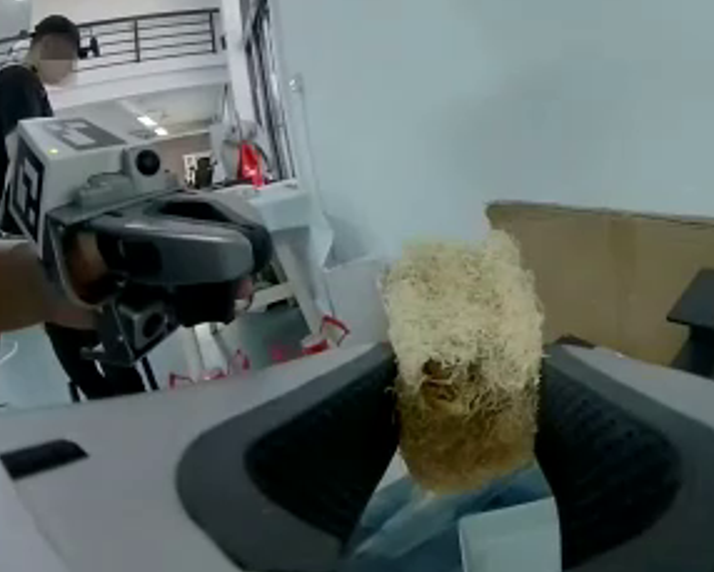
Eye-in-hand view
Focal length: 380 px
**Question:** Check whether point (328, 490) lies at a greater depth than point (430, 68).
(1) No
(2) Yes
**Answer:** (1) No

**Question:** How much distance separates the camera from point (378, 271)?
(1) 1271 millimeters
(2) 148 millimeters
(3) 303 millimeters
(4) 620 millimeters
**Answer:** (1) 1271 millimeters

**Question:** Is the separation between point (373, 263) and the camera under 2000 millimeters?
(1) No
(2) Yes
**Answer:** (2) Yes

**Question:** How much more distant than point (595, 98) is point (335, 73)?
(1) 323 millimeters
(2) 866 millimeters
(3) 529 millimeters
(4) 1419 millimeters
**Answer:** (2) 866 millimeters

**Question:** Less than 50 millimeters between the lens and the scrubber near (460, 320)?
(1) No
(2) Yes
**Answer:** (1) No

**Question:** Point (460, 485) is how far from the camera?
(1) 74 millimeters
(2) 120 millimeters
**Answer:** (2) 120 millimeters

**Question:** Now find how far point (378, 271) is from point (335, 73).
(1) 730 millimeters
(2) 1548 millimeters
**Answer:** (1) 730 millimeters

